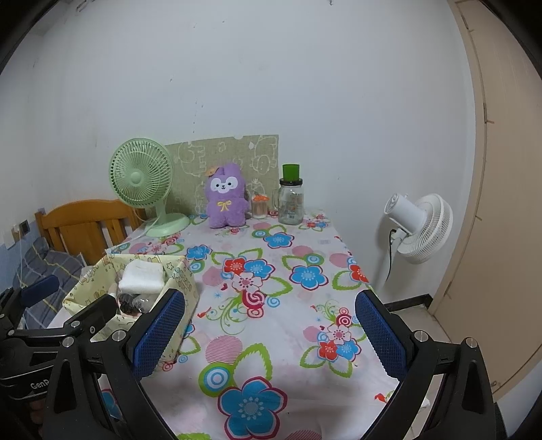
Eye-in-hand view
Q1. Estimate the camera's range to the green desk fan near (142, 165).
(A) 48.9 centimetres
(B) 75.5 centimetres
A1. (A)

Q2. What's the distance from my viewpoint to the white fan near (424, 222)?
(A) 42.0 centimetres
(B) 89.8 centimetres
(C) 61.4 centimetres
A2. (C)

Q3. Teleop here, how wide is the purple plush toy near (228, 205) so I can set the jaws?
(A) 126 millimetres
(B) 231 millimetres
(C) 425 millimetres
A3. (A)

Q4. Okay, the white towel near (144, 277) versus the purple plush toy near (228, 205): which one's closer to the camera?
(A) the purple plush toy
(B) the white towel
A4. (B)

